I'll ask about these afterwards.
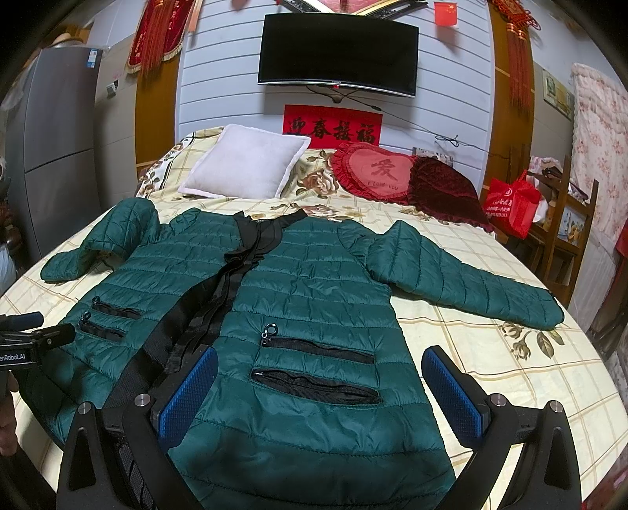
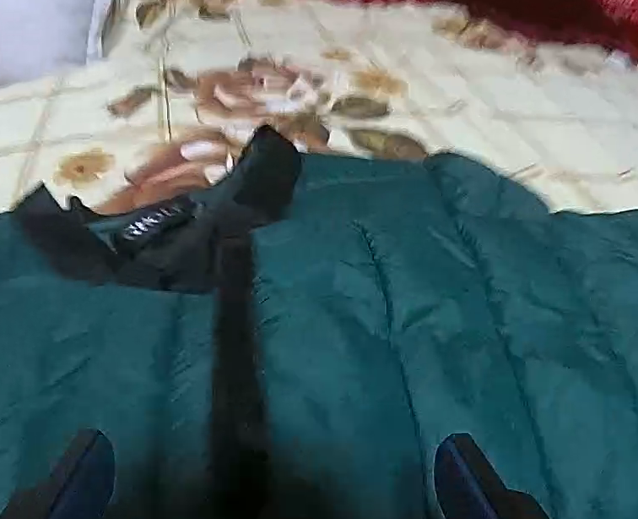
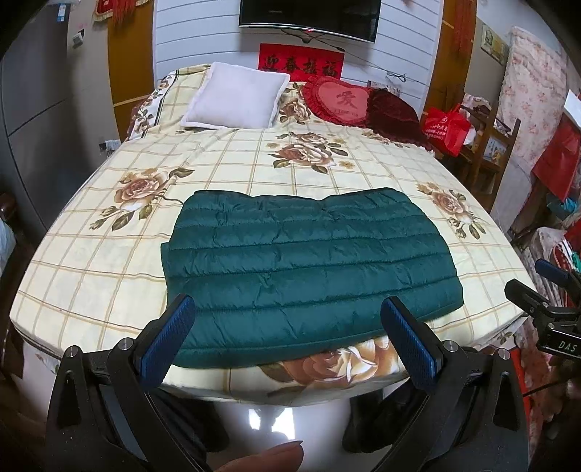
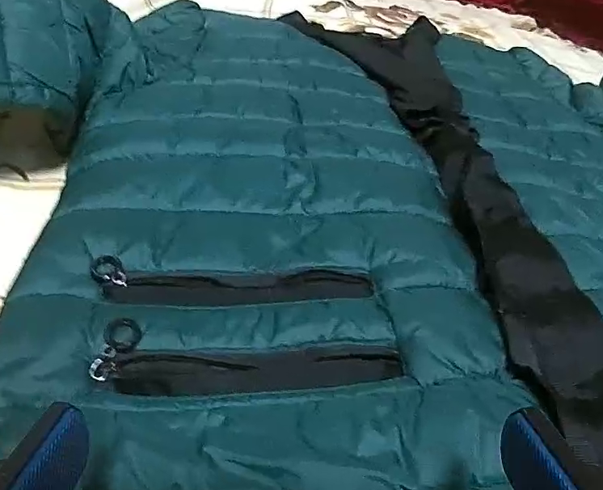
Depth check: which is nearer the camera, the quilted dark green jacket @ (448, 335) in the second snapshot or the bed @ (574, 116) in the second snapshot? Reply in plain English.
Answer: The quilted dark green jacket, I think.
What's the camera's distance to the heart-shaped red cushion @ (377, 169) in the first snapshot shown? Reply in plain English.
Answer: The depth is 999 mm.
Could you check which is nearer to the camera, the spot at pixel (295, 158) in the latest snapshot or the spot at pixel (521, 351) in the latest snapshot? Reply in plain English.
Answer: The spot at pixel (521, 351) in the latest snapshot is nearer.
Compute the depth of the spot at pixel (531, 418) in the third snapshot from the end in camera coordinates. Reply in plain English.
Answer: That's 197 mm.
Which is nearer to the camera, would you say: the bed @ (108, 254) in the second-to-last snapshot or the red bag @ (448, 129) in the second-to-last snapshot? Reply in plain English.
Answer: It's the bed.
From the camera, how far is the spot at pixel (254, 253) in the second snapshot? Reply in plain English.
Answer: The depth is 248 mm.
